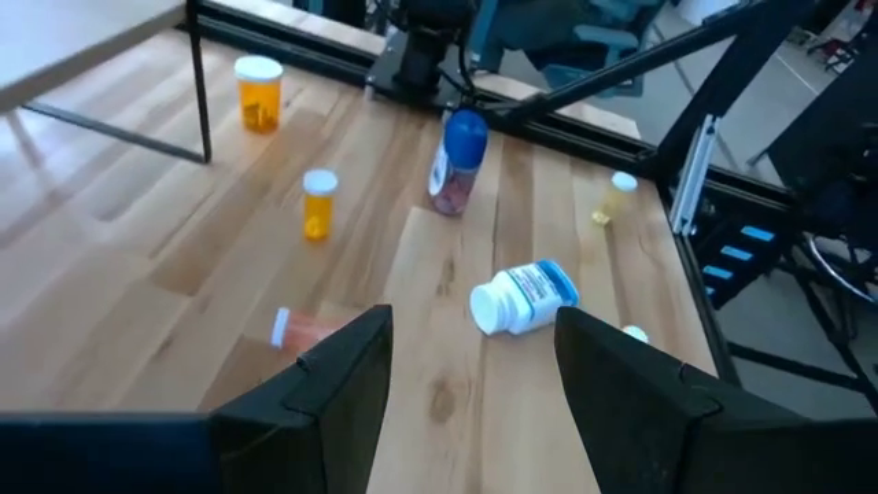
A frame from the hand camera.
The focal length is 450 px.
Do you know how wide the blue label seen at (521, 297) is? Tell me briefly.
Answer: Probably around 2.1 inches.
How long is the blue label seen at (521, 297), measured along its longest visible side? Answer in a sentence.
Answer: I make the blue label seen at (521, 297) about 3.6 inches.
